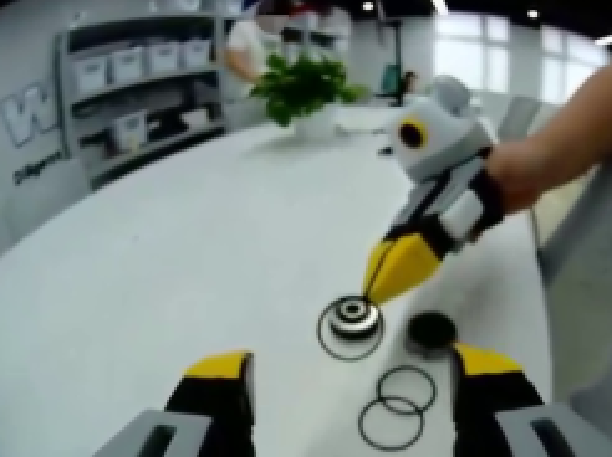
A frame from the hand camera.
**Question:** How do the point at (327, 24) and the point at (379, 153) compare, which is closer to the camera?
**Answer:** point at (379, 153)

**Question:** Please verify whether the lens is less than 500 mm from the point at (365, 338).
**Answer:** Yes

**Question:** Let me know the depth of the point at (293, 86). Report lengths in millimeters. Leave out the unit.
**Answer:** 741

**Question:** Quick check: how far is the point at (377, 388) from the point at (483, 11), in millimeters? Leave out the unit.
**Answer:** 5374

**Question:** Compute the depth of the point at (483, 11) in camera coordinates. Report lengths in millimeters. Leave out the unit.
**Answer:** 2782

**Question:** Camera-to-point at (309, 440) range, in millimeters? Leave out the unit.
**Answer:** 144

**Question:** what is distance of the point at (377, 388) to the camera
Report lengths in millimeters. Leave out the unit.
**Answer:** 172

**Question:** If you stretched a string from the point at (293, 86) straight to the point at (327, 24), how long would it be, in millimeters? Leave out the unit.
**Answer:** 3773

